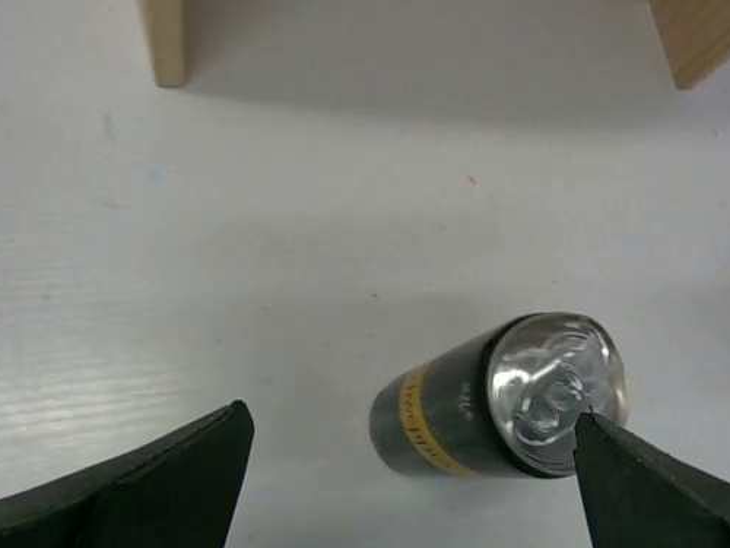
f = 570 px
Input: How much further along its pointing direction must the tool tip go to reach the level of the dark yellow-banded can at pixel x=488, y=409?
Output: 2.0 centimetres.
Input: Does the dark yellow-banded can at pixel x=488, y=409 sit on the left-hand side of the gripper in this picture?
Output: No.
